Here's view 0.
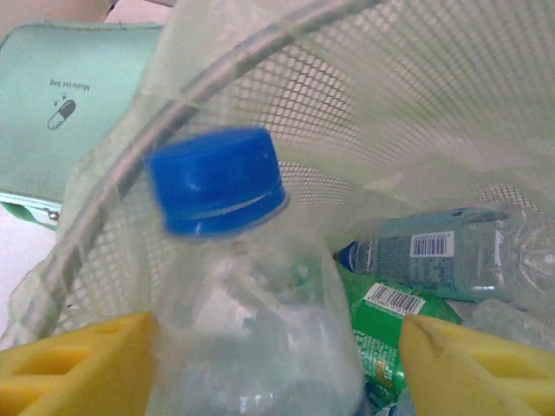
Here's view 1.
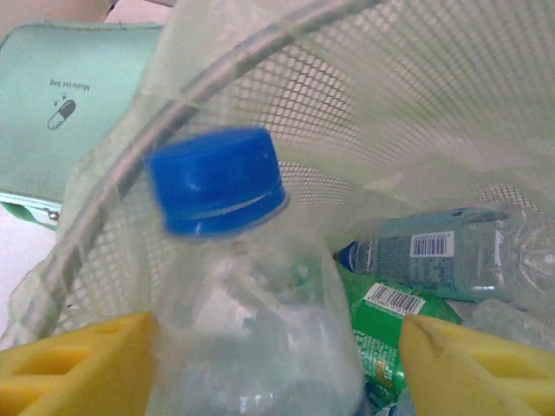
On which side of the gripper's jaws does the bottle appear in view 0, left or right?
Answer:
right
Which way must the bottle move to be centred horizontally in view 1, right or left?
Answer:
left
